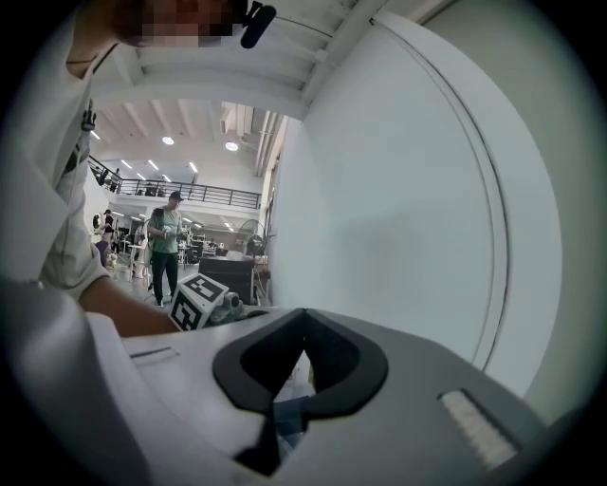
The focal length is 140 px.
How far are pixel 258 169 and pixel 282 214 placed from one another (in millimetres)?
4742

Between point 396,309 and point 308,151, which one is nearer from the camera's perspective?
point 396,309

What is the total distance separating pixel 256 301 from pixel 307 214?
945mm

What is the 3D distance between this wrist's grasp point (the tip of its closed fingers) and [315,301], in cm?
64.0

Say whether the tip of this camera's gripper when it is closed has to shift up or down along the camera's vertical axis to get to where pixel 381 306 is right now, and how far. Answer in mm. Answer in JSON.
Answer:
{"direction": "down", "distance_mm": 127}

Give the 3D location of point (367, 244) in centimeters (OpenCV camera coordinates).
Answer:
(19.8, 1.1, 43.5)

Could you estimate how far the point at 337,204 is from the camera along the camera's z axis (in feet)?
2.02

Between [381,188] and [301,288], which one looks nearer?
[381,188]

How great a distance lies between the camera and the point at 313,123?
1.01m

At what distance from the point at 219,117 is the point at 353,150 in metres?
5.75

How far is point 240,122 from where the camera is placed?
11.875ft

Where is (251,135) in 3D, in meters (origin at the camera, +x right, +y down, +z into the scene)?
(-1.897, -3.764, 4.264)

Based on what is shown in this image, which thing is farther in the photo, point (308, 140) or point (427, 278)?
point (308, 140)

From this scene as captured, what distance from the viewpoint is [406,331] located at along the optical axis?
0.877 feet

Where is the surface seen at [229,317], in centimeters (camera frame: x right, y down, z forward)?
(-12.4, 12.6, 20.5)

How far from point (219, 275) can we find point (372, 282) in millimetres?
1206

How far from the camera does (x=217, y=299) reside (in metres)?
0.20

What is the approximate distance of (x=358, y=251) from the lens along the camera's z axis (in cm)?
47.2

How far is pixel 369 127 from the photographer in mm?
448

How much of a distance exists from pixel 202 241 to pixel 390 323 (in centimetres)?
666.1

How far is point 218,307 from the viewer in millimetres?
200

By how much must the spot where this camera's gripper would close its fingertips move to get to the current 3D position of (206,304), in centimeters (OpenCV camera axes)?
(-13.4, 3.7, 6.5)

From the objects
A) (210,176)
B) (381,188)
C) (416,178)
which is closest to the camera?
(416,178)

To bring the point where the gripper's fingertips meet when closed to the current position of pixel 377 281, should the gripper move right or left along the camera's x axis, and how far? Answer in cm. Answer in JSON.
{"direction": "right", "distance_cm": 21.5}

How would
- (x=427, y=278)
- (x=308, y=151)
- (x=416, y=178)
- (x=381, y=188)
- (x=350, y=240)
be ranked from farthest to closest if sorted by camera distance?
(x=308, y=151) > (x=350, y=240) > (x=381, y=188) > (x=416, y=178) > (x=427, y=278)

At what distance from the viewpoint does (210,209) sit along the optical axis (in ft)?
16.91

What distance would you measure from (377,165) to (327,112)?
735 mm
